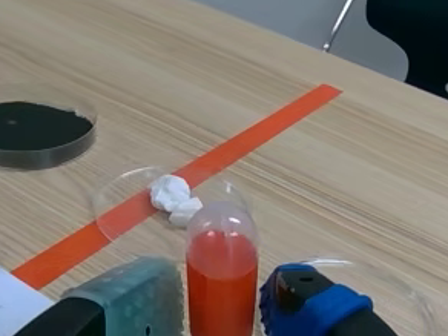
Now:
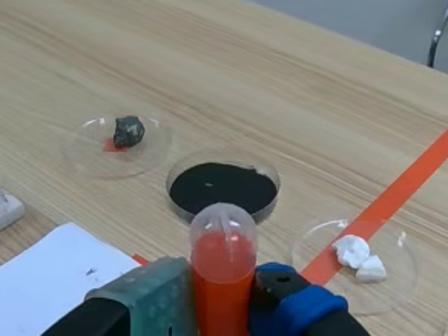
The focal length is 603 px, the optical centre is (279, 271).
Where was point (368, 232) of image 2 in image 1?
[197, 179]
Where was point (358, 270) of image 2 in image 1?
[171, 213]
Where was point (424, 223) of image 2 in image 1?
[264, 174]
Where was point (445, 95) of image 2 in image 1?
[309, 65]
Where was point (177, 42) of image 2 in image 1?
out of view
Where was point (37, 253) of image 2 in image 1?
out of view
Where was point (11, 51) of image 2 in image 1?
out of view
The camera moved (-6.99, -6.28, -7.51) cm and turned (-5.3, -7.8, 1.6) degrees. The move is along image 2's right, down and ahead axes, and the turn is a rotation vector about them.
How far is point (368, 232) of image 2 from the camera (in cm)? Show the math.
In image 1: (197, 179)
Lens distortion: small
With the camera's turn undone = (197, 179) rotated by (5.3, 7.8, -1.6) degrees = (276, 123)
Disparity in y = 123 - 232 = -109 px
Pixels from centre = 123 - 271 = -148 px
Depth = (focal length * move down - pixels from centre * move ahead) / disparity = (603 * (-6.28) - (-148) * (-7.51)) / (-109) = (-3786.84 - 1111.48) / (-109) = -4898.32 / (-109) = 44.9 cm
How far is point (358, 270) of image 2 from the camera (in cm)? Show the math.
In image 1: (171, 213)
Lens distortion: small
With the camera's turn undone = (171, 213) rotated by (5.3, 7.8, -1.6) degrees = (251, 159)
Disparity in y = 159 - 270 = -111 px
Pixels from centre = 159 - 271 = -112 px
Depth = (focal length * move down - pixels from centre * move ahead) / disparity = (603 * (-6.28) - (-112) * (-7.51)) / (-111) = (-3786.84 - 841.12) / (-111) = -4627.96 / (-111) = 41.7 cm
